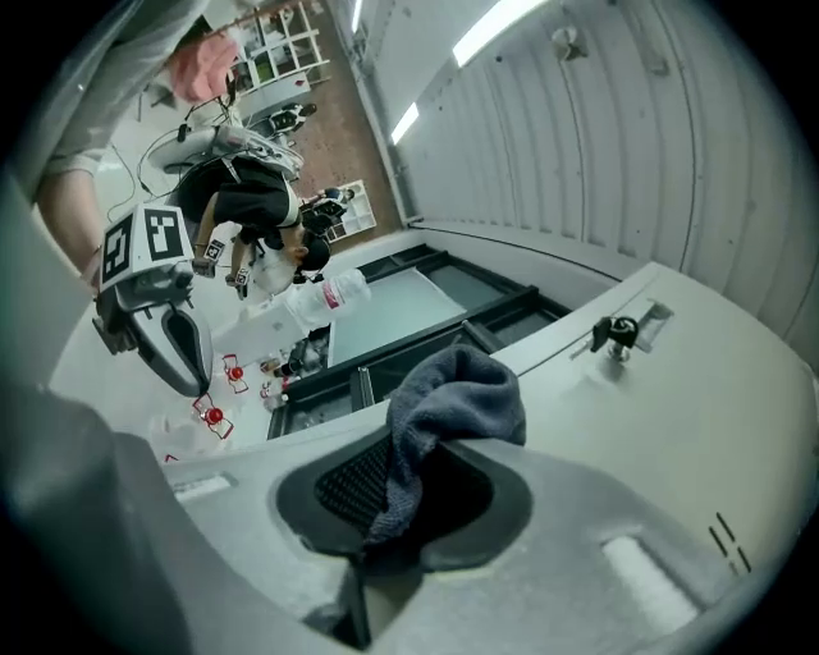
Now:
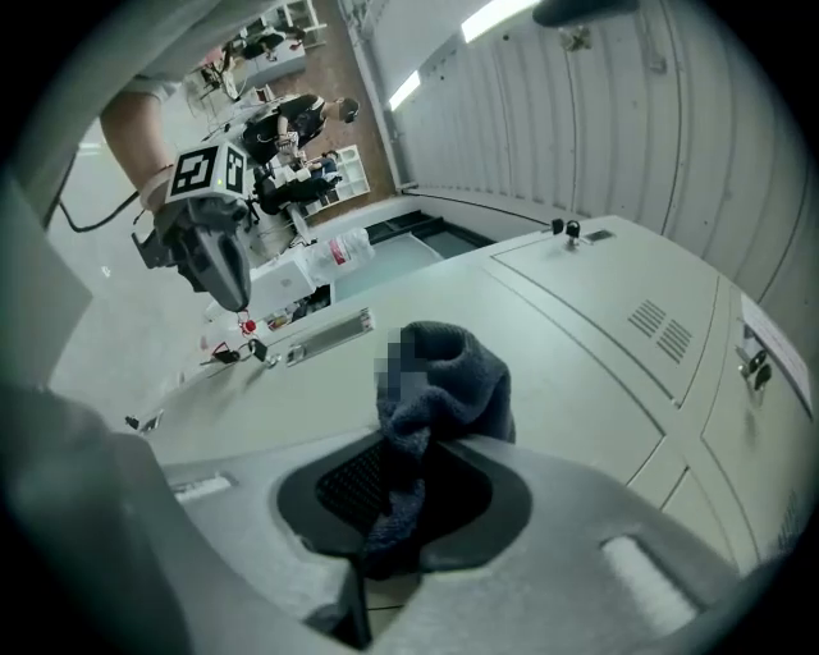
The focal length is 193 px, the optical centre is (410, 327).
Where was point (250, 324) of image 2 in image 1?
[236, 370]
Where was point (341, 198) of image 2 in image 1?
[347, 233]
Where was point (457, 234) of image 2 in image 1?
[461, 268]
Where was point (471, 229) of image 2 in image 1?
[476, 263]
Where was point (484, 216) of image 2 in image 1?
[489, 250]
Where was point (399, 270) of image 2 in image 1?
[401, 309]
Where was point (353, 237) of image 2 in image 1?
[347, 280]
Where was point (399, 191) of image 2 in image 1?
[406, 224]
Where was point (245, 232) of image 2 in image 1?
[249, 266]
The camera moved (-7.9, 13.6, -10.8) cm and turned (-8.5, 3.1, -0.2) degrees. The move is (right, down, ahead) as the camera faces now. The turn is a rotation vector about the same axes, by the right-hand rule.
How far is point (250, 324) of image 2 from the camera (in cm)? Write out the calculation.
Same point in image 1: (236, 370)
Lens distortion: too large to triangulate
Estimated depth ≈ 95.1 cm
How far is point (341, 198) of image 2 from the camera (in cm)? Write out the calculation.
Same point in image 1: (347, 233)
Lens distortion: too large to triangulate
Estimated depth ≈ 370.3 cm
